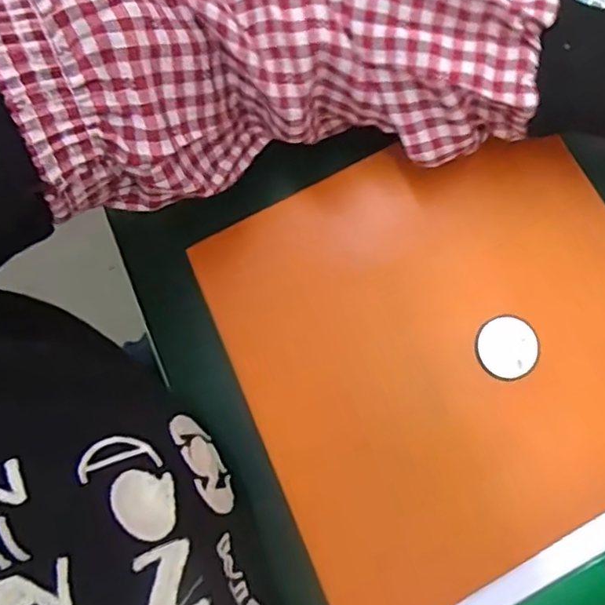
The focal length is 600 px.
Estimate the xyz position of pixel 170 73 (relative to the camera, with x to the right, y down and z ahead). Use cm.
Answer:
(-4.9, -8.9, 23.0)

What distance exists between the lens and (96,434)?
25.0 cm

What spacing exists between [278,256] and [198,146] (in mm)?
74

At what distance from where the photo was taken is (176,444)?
0.895 feet

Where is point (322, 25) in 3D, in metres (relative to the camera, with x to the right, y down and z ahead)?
(0.007, -0.110, 0.225)

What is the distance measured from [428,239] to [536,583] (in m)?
0.16

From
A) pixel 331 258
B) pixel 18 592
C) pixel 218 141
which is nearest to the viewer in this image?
pixel 18 592

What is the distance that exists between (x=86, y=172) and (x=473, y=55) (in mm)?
152

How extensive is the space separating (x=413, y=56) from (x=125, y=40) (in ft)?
0.35

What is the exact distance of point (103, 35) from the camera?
0.21 meters

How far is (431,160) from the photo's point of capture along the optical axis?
0.26 m

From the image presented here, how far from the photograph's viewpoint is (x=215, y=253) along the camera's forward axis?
12.67 inches

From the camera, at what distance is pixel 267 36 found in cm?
23.2

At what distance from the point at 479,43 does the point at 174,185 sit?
13.7cm

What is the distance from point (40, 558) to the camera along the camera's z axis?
0.687 ft

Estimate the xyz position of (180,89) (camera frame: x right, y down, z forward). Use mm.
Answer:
(-47, -85, 236)

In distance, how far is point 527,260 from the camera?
286 mm

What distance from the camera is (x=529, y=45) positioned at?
214mm

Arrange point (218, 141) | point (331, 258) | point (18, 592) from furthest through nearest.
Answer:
point (331, 258)
point (218, 141)
point (18, 592)

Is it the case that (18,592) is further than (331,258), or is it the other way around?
(331,258)

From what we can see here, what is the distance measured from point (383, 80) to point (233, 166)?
8.7 cm

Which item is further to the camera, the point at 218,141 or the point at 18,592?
the point at 218,141
